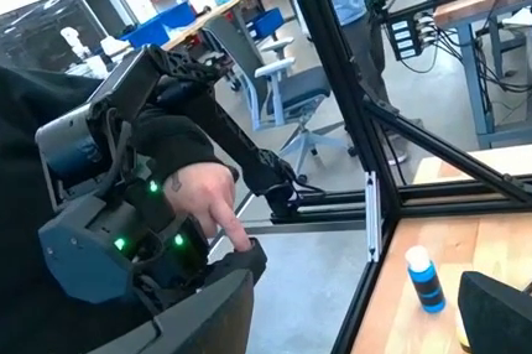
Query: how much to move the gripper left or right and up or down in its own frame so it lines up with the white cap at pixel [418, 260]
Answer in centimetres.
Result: 11.1 centimetres to the right, then 17.2 centimetres down.
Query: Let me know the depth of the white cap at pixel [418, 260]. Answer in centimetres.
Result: 51.0 centimetres.
